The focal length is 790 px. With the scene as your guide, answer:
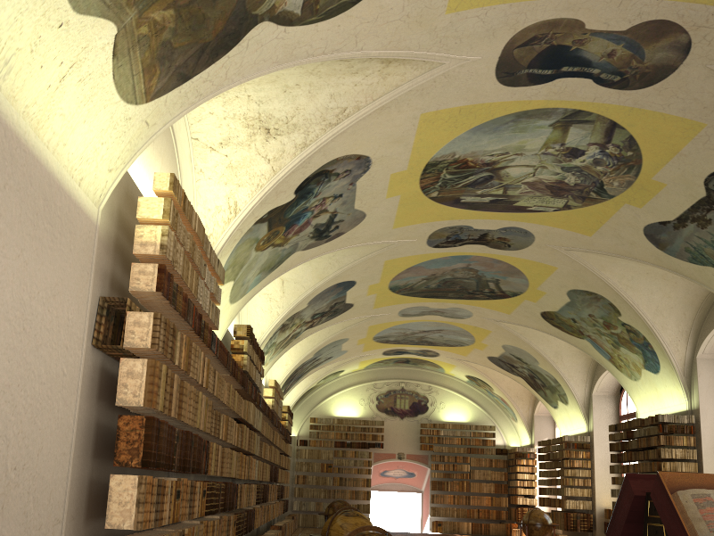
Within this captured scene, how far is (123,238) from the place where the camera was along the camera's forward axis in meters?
8.59

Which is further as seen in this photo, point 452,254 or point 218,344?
point 452,254

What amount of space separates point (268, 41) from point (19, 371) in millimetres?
4397

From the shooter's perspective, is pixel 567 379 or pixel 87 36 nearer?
pixel 87 36

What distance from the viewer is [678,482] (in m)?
6.26

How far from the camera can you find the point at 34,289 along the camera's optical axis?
5842 mm

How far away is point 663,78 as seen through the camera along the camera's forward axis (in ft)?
36.7

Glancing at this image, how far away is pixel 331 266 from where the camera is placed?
61.3 feet

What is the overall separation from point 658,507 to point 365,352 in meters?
26.4

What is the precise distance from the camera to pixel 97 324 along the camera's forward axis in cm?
765

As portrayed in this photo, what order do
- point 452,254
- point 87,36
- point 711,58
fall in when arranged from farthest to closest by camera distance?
point 452,254 > point 711,58 > point 87,36

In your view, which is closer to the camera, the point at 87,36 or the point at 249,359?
the point at 87,36

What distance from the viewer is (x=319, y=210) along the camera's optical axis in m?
14.1

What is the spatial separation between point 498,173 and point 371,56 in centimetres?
551

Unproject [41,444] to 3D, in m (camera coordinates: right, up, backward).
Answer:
(-2.48, -1.39, -6.06)

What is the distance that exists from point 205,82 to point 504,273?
14.1 m

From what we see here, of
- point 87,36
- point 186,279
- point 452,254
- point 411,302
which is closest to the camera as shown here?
point 87,36

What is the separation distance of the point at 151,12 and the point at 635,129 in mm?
8598

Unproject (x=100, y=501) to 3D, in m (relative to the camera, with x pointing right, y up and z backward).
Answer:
(-2.66, -2.42, -7.99)

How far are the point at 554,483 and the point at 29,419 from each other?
24.7m

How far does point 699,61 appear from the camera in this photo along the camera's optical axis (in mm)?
10679

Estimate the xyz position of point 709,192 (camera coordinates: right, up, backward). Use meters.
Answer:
(5.94, 1.27, -13.71)

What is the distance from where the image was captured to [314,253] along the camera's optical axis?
16395 millimetres
